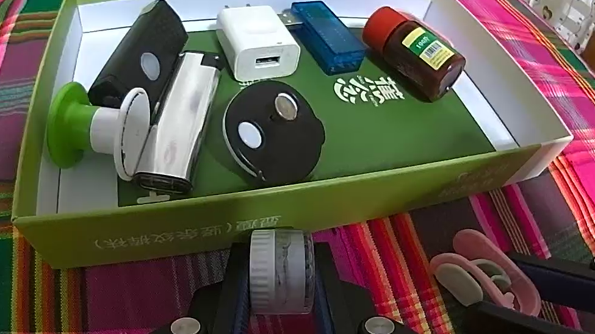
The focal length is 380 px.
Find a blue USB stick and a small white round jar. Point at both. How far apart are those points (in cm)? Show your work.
Blue USB stick: pixel (326, 36), depth ≈ 19.1 cm
Small white round jar: pixel (282, 271), depth ≈ 10.3 cm
Difference across the image ≈ 9.9 cm
Depth difference = 19.1 - 10.3 = 8.8 cm
Distance = √(difference across the image² + depth difference²) = √(9.9² + 8.8²) = 13.2 cm
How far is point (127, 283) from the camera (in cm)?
11.5
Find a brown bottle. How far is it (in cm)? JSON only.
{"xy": [418, 53], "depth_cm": 17.9}
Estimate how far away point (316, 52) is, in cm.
19.7
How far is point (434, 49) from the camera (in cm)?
17.6
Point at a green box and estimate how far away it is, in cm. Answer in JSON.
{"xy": [168, 225], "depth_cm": 10.5}
